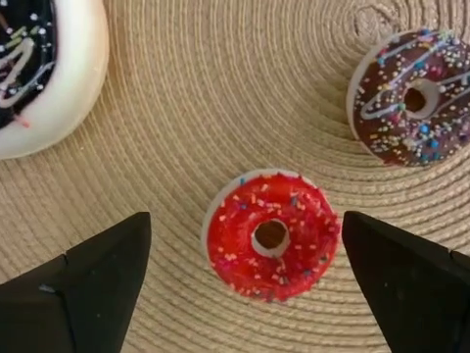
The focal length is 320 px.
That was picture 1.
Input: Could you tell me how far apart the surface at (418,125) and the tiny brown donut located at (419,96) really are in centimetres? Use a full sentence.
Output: The distance of the surface at (418,125) from the tiny brown donut located at (419,96) is about 1.5 centimetres.
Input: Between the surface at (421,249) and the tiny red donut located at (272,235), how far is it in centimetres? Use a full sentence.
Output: As the crow flies, the tiny red donut located at (272,235) to the surface at (421,249) is 6.0 centimetres.
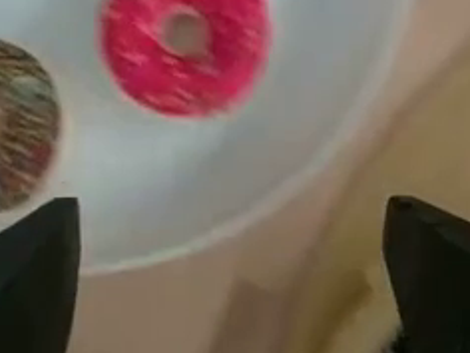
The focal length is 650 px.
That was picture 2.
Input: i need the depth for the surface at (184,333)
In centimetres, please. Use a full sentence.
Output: The distance between the camera and the surface at (184,333) comes out to 19.5 centimetres.
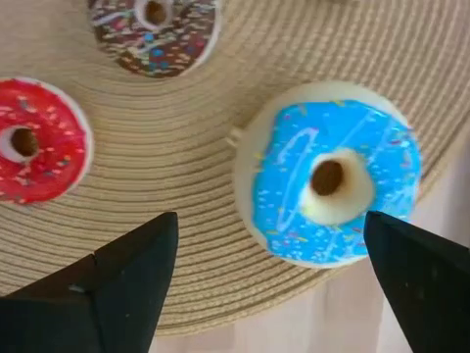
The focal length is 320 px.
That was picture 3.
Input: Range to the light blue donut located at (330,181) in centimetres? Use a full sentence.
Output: The light blue donut located at (330,181) appears at a camera distance of 15.0 centimetres.
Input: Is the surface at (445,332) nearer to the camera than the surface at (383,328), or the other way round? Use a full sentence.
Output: Between the surface at (383,328) and the surface at (445,332), the one closer to the camera is the surface at (445,332).
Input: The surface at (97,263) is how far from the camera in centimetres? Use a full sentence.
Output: From the viewpoint of this photo, the surface at (97,263) is 7.0 centimetres away.
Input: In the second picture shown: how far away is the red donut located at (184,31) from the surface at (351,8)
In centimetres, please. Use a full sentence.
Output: The Euclidean distance from the surface at (351,8) to the red donut located at (184,31) measures 5.0 centimetres.
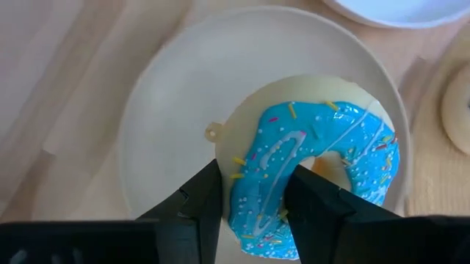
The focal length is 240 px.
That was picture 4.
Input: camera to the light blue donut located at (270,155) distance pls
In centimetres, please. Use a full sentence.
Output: From where the picture was taken, the light blue donut located at (270,155) is about 8.3 centimetres away.
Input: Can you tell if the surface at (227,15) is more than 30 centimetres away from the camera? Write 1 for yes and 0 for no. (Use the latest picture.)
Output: 0
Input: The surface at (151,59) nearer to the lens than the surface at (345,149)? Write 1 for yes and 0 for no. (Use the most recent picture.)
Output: 0
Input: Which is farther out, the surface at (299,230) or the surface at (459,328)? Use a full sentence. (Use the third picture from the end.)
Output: Between the surface at (299,230) and the surface at (459,328), the one lying at greater depth is the surface at (299,230).
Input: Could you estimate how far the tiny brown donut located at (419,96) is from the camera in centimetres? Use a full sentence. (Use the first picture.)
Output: The tiny brown donut located at (419,96) is at a depth of 12.1 centimetres.
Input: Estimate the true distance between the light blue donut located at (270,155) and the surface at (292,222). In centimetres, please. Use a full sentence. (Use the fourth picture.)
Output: In the real scene, the light blue donut located at (270,155) and the surface at (292,222) are separated by 2.8 centimetres, point to point.
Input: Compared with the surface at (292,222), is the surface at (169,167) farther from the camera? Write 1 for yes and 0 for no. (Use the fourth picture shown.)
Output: 1
